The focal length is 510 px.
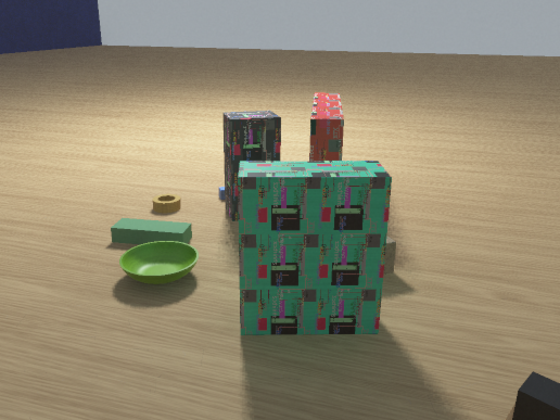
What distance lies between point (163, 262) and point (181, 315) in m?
0.137

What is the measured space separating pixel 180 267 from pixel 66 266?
0.538 feet

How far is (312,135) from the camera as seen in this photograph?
849 mm

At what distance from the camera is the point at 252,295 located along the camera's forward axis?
559mm

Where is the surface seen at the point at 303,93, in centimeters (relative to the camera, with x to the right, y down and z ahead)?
(10.6, -52.7, 230.9)

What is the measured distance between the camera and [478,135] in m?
1.545

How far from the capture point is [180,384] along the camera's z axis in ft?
1.642

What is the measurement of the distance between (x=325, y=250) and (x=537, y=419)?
9.84 inches

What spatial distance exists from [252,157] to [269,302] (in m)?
0.351

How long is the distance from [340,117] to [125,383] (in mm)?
537

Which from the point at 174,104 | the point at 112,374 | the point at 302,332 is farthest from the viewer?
the point at 174,104

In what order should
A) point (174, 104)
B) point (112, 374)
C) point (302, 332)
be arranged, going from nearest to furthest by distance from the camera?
1. point (112, 374)
2. point (302, 332)
3. point (174, 104)

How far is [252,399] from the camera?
48.3 cm

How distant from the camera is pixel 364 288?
0.561m

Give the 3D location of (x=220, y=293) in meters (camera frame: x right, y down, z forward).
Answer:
(-0.076, 0.107, 0.661)

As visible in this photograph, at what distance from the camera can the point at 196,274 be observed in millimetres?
709

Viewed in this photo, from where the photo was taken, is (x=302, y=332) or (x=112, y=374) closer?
(x=112, y=374)

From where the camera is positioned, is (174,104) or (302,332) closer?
(302,332)

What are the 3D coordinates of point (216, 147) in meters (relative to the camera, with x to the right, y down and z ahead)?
(-0.171, -0.170, 1.377)

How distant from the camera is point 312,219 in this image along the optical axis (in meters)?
0.530

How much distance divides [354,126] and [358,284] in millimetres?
1153

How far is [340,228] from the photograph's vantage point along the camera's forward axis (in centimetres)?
53.5
